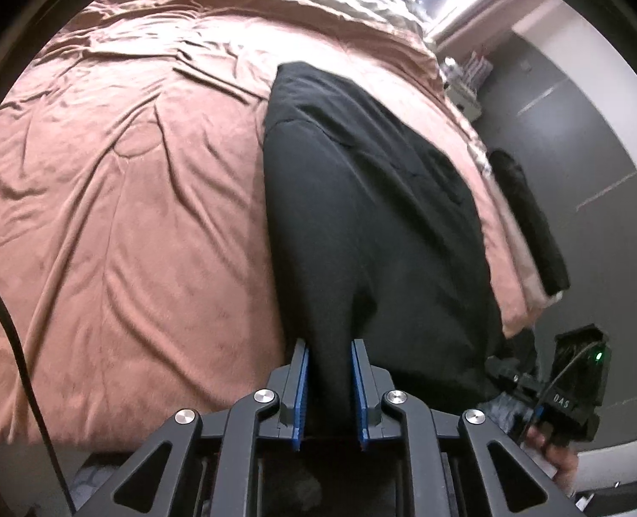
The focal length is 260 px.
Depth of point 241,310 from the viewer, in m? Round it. Looks like 0.17 metres.
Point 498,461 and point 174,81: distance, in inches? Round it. approx 16 inches
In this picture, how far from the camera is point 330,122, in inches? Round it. Estimated at 7 inches.
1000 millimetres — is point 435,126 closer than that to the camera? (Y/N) Y
